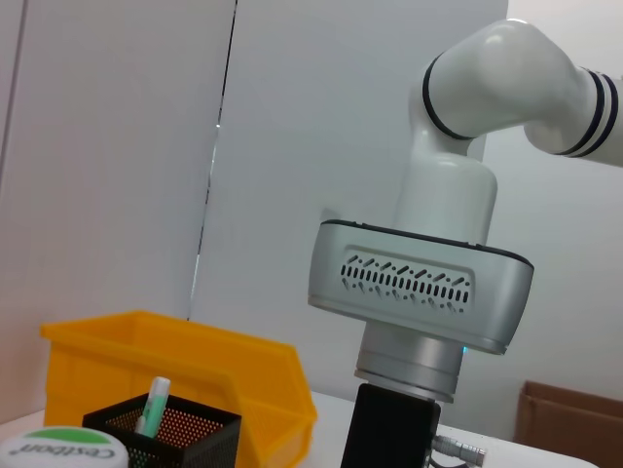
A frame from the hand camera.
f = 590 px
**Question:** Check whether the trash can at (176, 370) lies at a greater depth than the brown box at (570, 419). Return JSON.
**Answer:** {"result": false}

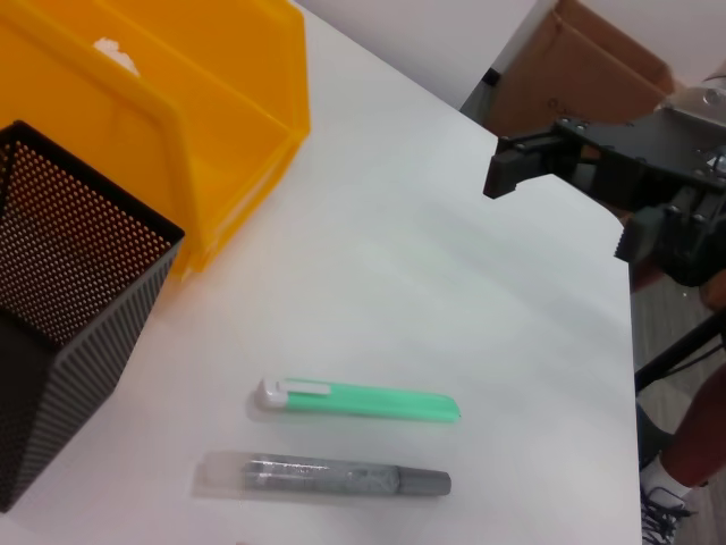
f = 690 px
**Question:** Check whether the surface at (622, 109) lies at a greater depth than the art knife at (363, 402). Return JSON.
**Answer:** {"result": true}

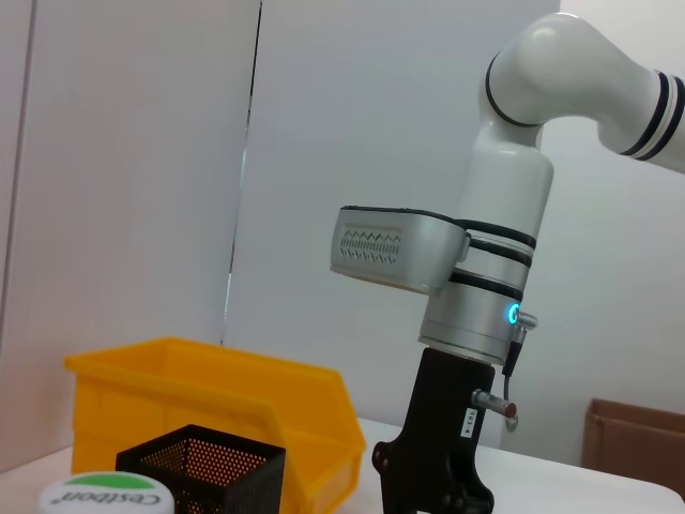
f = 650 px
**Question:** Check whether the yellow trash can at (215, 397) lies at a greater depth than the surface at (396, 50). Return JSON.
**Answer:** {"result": false}

